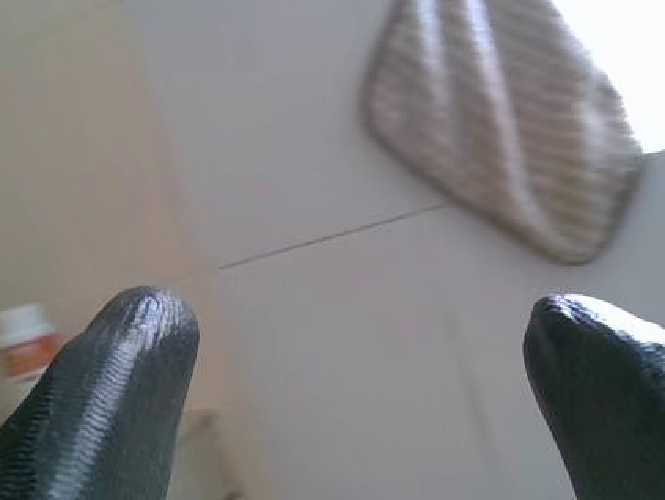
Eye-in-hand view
Please compute the straight-line distance between the surface at <488, 19> and the surface at <632, 444>.
about 455 mm

How much more distant than the surface at <156, 404> is the surface at <411, 178>?
about 414 mm

Estimate the real-world distance between the surface at <549, 390> and the surface at <588, 66>.
about 435 mm

Is the camera closer to the surface at <588, 66> than to the surface at <628, 375>? Write 1 for yes and 0 for no.
0

Find the distance between the surface at <549, 390> and the camera.
about 97 mm

